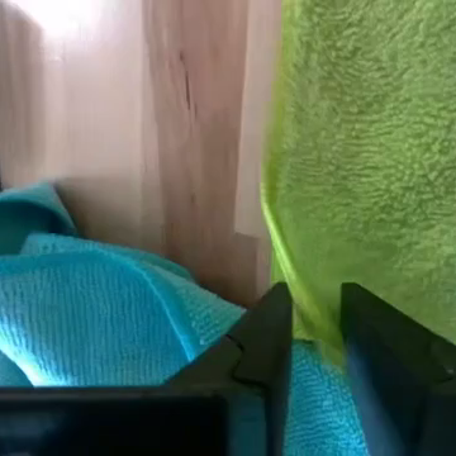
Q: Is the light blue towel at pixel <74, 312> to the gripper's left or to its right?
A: left
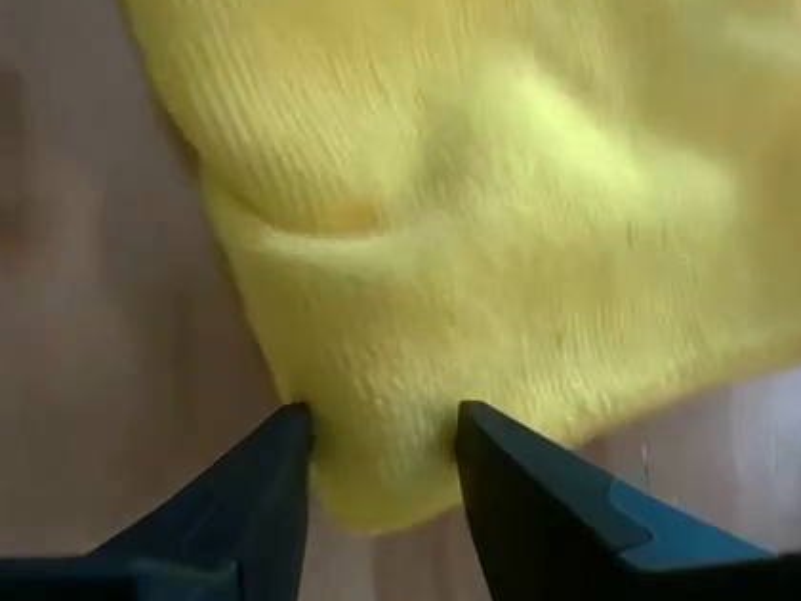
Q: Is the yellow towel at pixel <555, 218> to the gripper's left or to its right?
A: right
